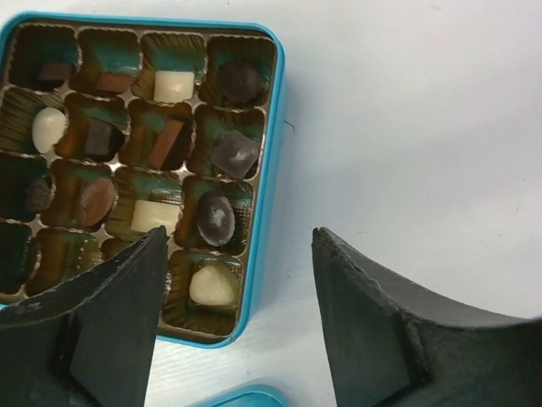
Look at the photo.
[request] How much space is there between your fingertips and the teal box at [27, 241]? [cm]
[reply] The gap is 16.3 cm.
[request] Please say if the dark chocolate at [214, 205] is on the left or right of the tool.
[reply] It's left for the dark chocolate at [214, 205].
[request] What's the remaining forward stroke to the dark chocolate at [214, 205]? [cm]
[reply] Something like 6.4 cm.
